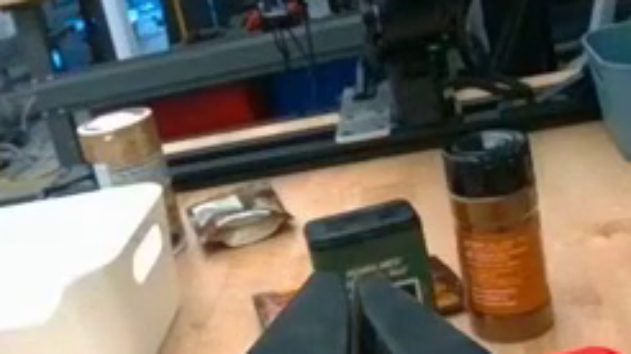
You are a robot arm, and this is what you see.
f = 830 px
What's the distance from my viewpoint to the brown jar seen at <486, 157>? Roughly 40.9 cm from the viewpoint.
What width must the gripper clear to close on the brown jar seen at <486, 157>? Somewhere near 4.2 cm.
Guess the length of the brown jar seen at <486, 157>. It's 11.1 cm long.
